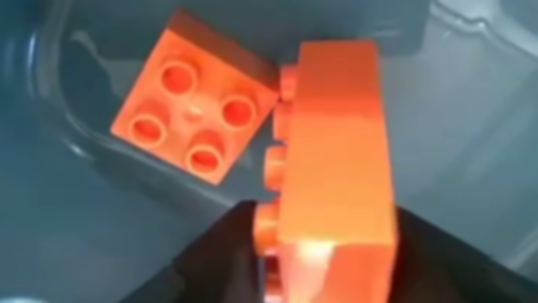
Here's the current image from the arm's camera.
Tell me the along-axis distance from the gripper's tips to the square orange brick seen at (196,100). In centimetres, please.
1.9

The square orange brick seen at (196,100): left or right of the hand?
left

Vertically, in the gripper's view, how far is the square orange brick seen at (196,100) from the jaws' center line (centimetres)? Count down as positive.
-2.4

